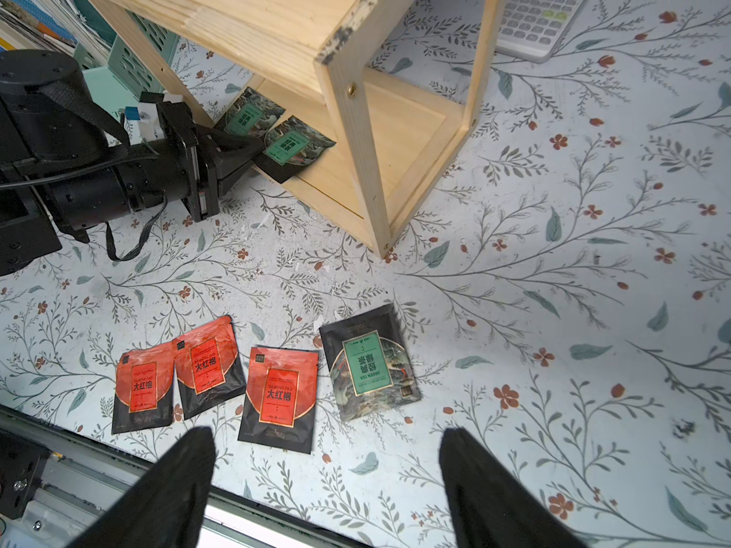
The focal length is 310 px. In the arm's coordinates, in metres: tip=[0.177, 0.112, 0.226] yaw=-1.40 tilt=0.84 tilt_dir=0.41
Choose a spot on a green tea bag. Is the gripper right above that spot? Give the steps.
Green tea bag: at (293, 147)
Spot straight below the gripper: (391, 406)
Error right in the picture ≈ -0.100 m
Error up in the picture ≈ 0.275 m
Picture right, in the arm's axes = (cos(yaw), sin(yaw)) = (cos(-1.40), sin(-1.40)) = (0.170, -0.985)
Picture up, in the arm's axes = (-sin(yaw), cos(yaw)) = (0.985, 0.170)
Move = error right · picture right + error up · picture up = -0.100 · (0.170, -0.985) + 0.275 · (0.985, 0.170) = (0.254, 0.145) m
Goal = tip + move = (0.177, 0.112) + (0.254, 0.145) = (0.431, 0.257) m
Distance to move = √(0.254² + 0.145²) = 0.292 m
Lined up (within 0.02 m)? 0.292 ≥ 0.02, so no
